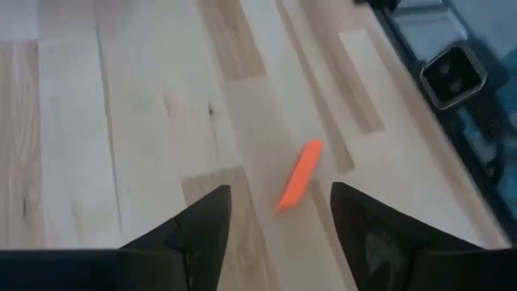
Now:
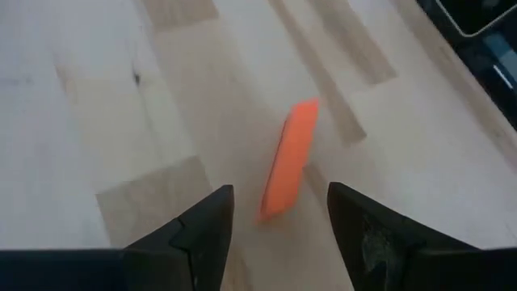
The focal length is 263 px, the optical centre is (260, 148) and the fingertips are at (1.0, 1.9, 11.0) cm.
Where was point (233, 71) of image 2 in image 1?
[272, 113]
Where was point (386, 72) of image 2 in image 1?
[377, 125]
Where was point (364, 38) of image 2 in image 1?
[365, 99]
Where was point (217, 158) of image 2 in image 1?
[254, 167]
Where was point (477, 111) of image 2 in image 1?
[444, 162]
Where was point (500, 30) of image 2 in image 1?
[465, 107]
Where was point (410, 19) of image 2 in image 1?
[404, 92]
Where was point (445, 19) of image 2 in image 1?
[429, 94]
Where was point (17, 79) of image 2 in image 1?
[139, 102]
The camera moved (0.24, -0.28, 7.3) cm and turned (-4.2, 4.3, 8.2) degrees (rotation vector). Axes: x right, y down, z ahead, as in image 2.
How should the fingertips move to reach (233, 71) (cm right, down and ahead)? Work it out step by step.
In image 1: (272, 113)
Lens distortion: small
Corrected for the turn = (272, 113) rotated by (4.2, -4.3, -8.2) degrees = (246, 93)
Shift in y = 93 - 71 = 22 px
Pixels from centre = 93 - 148 = -55 px
Depth = (focal length · move down - pixels from centre · move ahead) / shift = (263 · (-0.28) - (-55) · 7.3) / 22 = (-73.64 - (-401.5)) / 22 = 327.86 / 22 = 14.9 cm
Right of the camera = (x - centre x) · depth / focal length = (233 - 260) · 14.9 / 263 = -1.5 cm
Down from the camera = (y - centre y) · depth / focal length = (71 - 148) · 14.9 / 263 = -4.4 cm
From the fingertips = (right, down, depth) - fingertips = (-1.5, -4.4, 14.9) - (1.0, 1.9, 11.0) = (-2.5, -6.3, 3.9) cm
If I closed now, would that point be between the fingertips? no
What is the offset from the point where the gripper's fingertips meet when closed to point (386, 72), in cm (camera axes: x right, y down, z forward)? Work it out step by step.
In image 1: (377, 125)
Lens distortion: small
Corrected for the turn = (377, 125) rotated by (4.2, -4.3, -8.2) degrees = (350, 92)
Shift in x = 350 - 386 = -36 px
Pixels from centre = 350 - 260 = 90 px
Depth = (focal length · move right - pixels from centre · move ahead) / shift = (263 · 0.24 - 90 · 7.3) / (-36) = (63.12 - 657) / (-36) = -593.88 / (-36) = 16.5 cm
Right of the camera = (x - centre x) · depth / focal length = (386 - 260) · 16.5 / 263 = 7.9 cm
Down from the camera = (y - centre y) · depth / focal length = (72 - 148) · 16.5 / 263 = -4.8 cm
From the fingertips = (right, down, depth) - fingertips = (7.9, -4.8, 16.5) - (1.0, 1.9, 11.0) = (6.9, -6.7, 5.5) cm
If I closed now, would that point be between the fingertips? no
